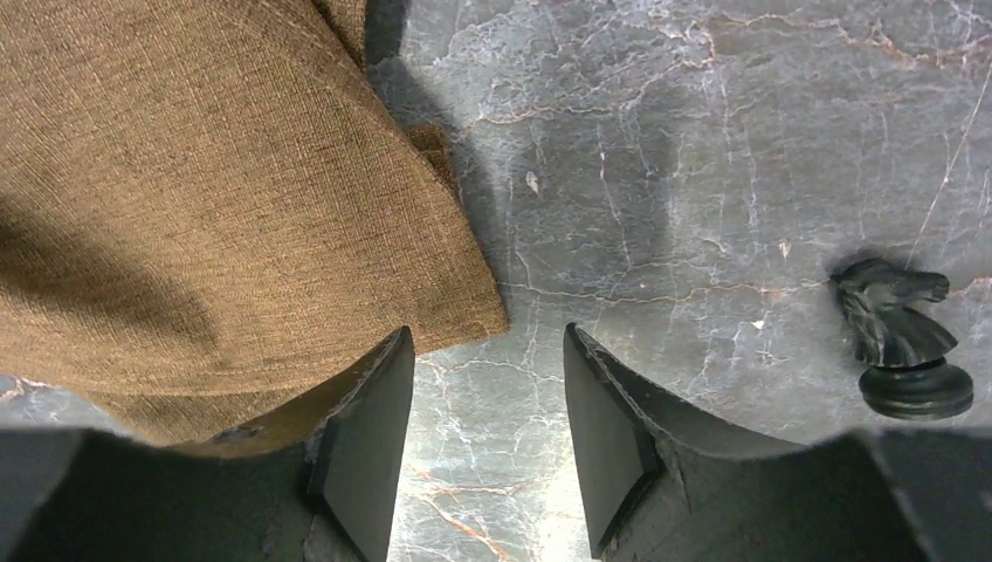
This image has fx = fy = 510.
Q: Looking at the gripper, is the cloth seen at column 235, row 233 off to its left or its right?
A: left
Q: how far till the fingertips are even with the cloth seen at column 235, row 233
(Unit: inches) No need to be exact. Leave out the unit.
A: 1
